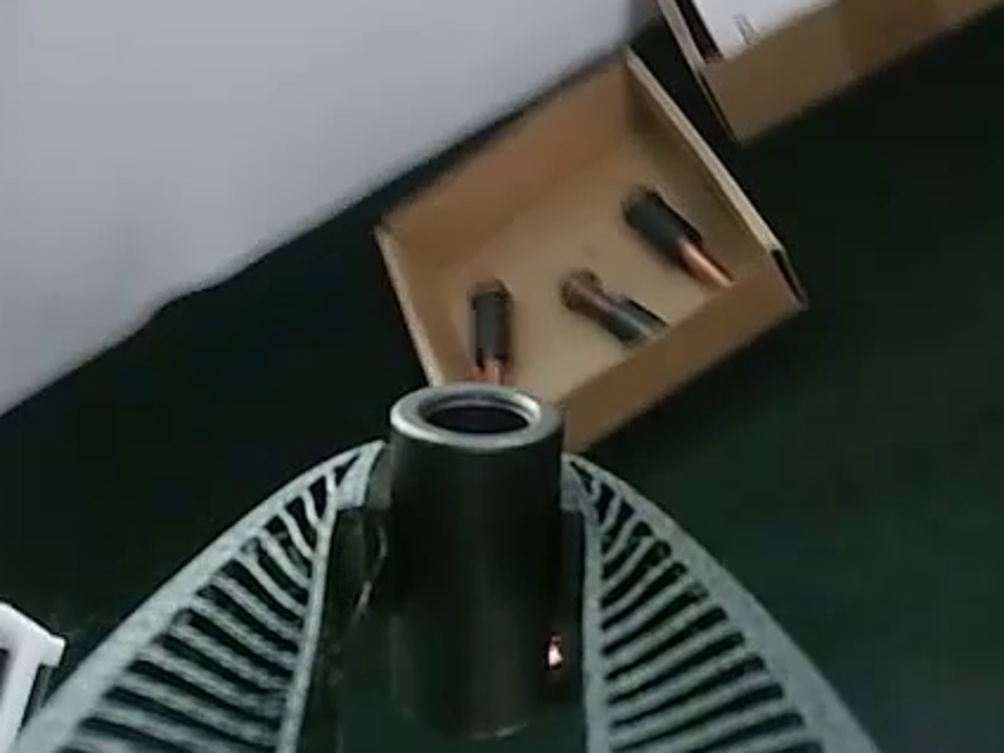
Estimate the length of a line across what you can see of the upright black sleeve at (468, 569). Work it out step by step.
True size ≈ 4.2 cm
Endpoints: (464, 737), (474, 384)
Size in pixels = sqrt((474 - 464)^2 + (737 - 384)^2) = 353 px
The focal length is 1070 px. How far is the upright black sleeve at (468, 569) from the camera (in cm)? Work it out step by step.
Depth = focal length * true size / size in pixels = 1070 * 4.2 / 353 = 12.7 cm
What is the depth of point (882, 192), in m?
0.448
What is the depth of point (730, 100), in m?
0.489
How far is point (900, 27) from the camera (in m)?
0.475
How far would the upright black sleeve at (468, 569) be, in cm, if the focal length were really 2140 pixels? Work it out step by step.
Depth = focal length * true size / size in pixels = 2140 * 4.2 / 353 = 25.5 cm
